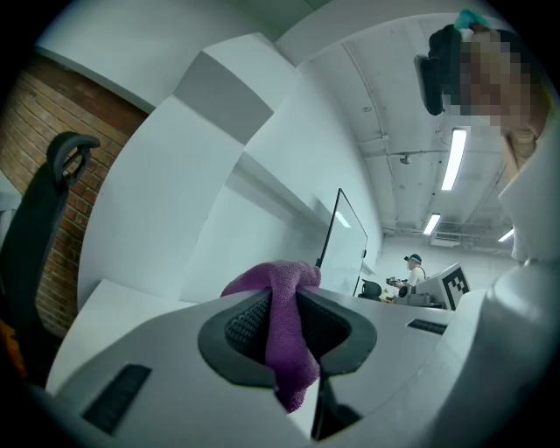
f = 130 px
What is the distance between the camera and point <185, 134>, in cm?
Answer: 37.7 cm
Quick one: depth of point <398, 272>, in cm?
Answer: 347.6 cm
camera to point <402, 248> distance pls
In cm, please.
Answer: 371.8 cm
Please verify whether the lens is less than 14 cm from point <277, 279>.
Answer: yes
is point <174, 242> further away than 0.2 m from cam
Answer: yes
